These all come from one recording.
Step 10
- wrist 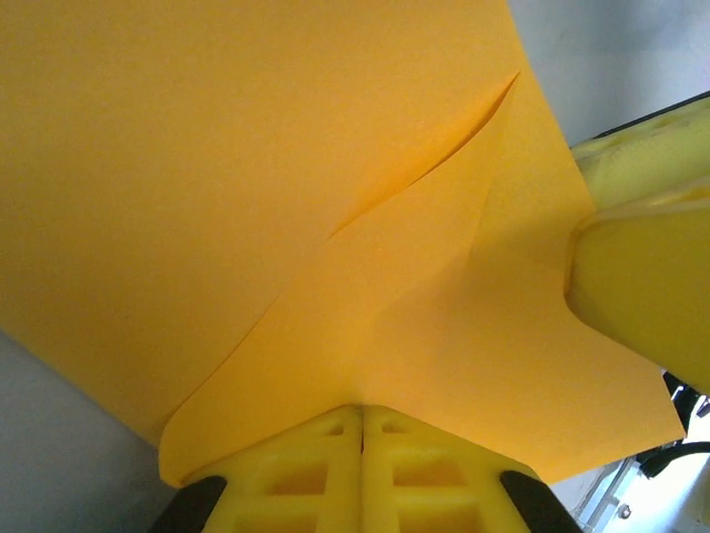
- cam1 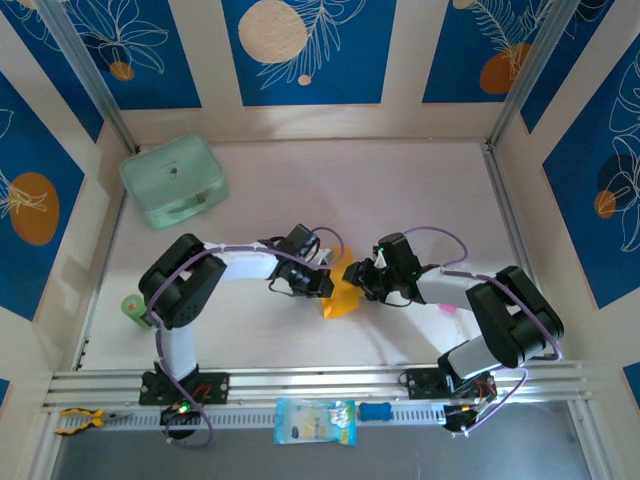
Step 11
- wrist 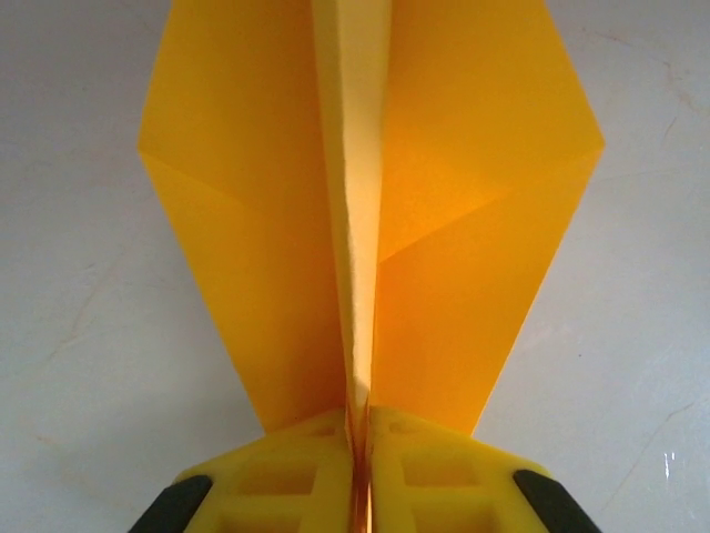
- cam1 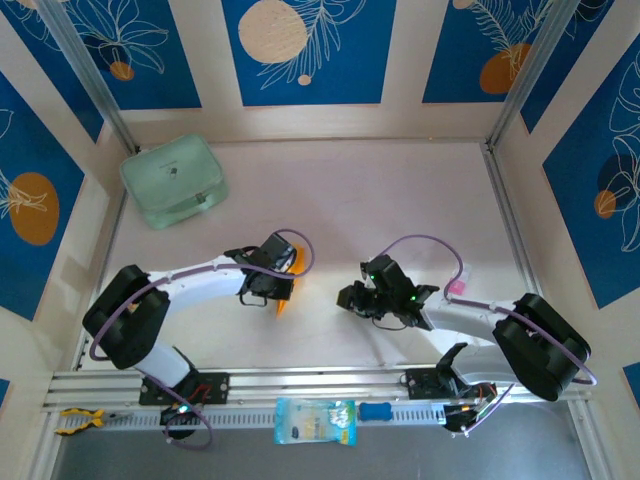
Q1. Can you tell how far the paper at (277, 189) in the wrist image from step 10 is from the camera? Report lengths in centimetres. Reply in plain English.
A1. Depth: 6.5 cm.

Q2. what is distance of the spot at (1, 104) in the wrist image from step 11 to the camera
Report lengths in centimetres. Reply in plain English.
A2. Estimated at 9.0 cm.

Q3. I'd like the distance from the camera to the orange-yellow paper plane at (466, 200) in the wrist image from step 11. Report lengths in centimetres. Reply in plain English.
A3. That's 9.5 cm.

